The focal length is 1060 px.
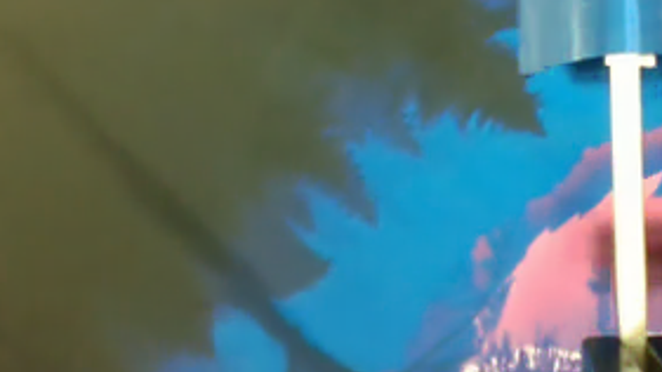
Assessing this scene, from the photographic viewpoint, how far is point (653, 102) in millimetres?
463

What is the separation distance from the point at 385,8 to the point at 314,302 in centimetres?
14.5

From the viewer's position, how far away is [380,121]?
0.493 m

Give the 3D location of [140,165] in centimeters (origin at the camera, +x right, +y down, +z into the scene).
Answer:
(-9.0, -1.0, 52.3)

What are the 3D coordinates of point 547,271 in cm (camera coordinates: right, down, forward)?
(10.0, 4.0, 48.9)

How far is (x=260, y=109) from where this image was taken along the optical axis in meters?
0.505

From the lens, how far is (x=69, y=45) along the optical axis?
20.42 inches

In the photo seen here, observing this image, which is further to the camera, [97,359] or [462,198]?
[97,359]

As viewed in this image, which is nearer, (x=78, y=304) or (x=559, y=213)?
(x=559, y=213)

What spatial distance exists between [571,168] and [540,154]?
0.015 m

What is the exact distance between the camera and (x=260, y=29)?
497 mm

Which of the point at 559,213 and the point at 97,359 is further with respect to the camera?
the point at 97,359

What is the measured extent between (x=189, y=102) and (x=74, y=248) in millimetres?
94

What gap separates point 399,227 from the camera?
501mm

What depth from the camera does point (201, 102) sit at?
0.510 metres

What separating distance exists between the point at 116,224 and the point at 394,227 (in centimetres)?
13.5

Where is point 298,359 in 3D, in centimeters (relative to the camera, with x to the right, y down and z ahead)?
(-1.5, 8.3, 52.5)

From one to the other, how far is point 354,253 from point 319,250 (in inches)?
0.67

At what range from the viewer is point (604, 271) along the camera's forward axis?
0.485 m

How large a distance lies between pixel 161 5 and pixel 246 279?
13.5 centimetres

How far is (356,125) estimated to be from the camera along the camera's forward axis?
49.6 cm
